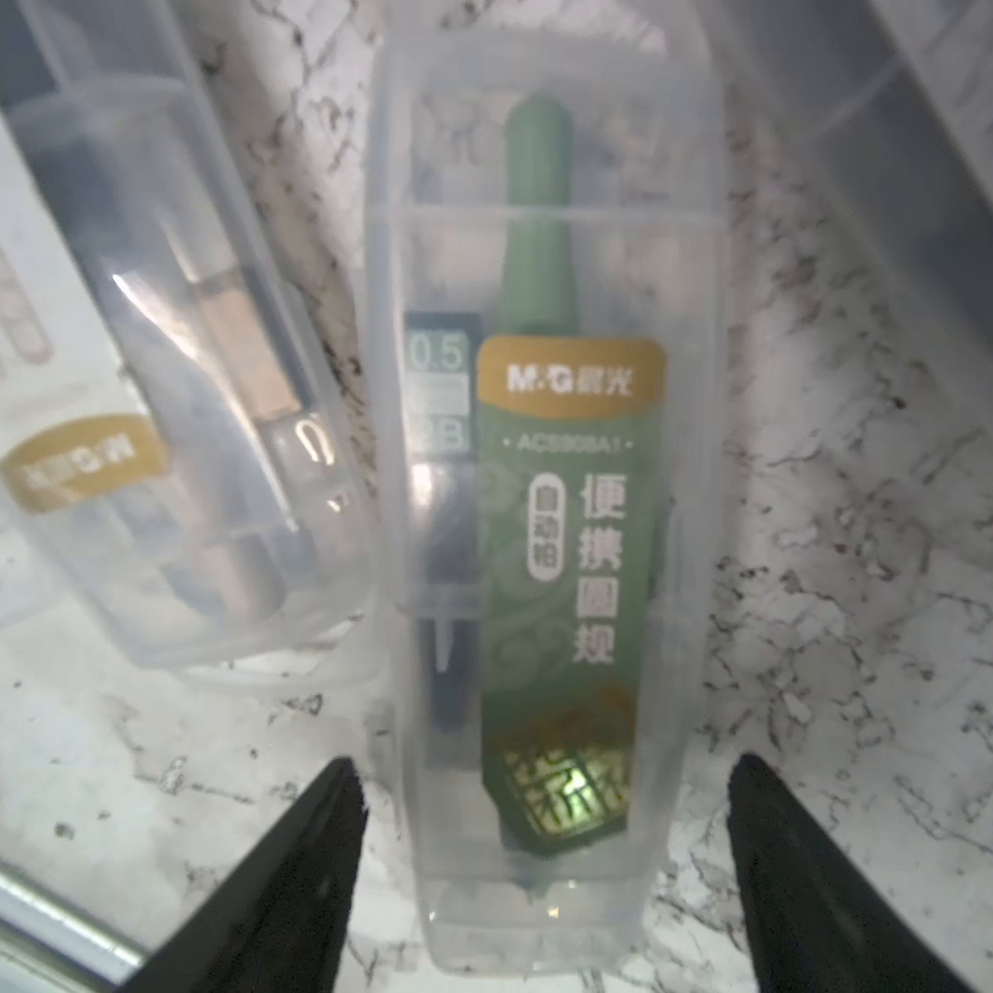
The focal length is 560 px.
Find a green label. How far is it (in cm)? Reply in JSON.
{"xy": [544, 515], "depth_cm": 7.0}
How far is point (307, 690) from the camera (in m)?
0.099
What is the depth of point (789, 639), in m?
0.097
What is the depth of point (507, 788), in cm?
8.1
